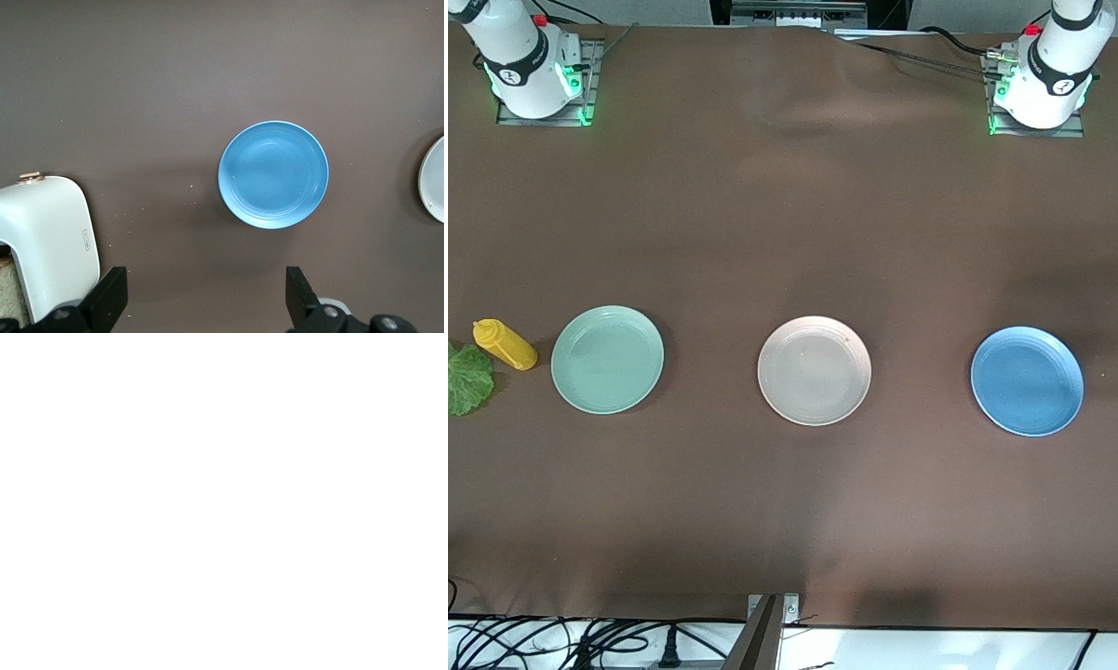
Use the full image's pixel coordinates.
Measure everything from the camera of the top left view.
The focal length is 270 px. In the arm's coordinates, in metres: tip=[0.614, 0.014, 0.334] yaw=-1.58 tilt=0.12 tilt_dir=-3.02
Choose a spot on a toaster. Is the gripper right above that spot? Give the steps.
Toaster: pixel (49, 237)
Spot straight below the gripper: (215, 165)
Error right in the picture ≈ -0.236 m
Error up in the picture ≈ -0.071 m
Picture right, in the arm's axes = (cos(yaw), sin(yaw)) = (cos(-1.58), sin(-1.58)) = (-0.009, -1.000)
Picture up, in the arm's axes = (-sin(yaw), cos(yaw)) = (1.000, -0.009)
Move = error right * picture right + error up * picture up = -0.236 * (-0.009, -1.000) + (-0.071) * (1.000, -0.009) = (-0.069, 0.237) m
Target = tip + move = (0.614, 0.014) + (-0.069, 0.237) = (0.545, 0.251) m
Length of the move = sqrt((-0.069)^2 + 0.237^2) = 0.247 m
Lined up (within 0.02 m)? 0.247 >= 0.02, so no
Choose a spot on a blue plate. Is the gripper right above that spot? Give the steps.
Blue plate: pixel (273, 174)
Spot straight below the gripper: (215, 165)
Error right in the picture ≈ 0.107 m
Error up in the picture ≈ -0.019 m
Picture right, in the arm's axes = (cos(yaw), sin(yaw)) = (cos(-1.58), sin(-1.58)) = (-0.009, -1.000)
Picture up, in the arm's axes = (-sin(yaw), cos(yaw)) = (1.000, -0.009)
Move = error right * picture right + error up * picture up = 0.107 * (-0.009, -1.000) + (-0.019) * (1.000, -0.009) = (-0.020, -0.107) m
Target = tip + move = (0.614, 0.014) + (-0.020, -0.107) = (0.594, -0.093) m
Length of the move = sqrt((-0.020)^2 + (-0.107)^2) = 0.109 m
Lined up (within 0.02 m)? 0.109 >= 0.02, so no
